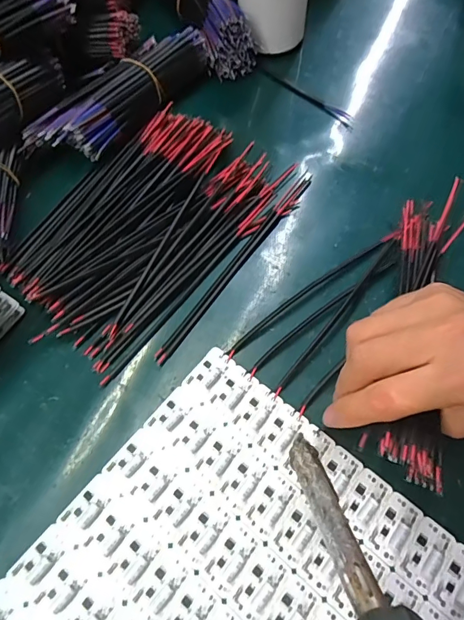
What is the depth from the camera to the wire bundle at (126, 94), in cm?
36.0
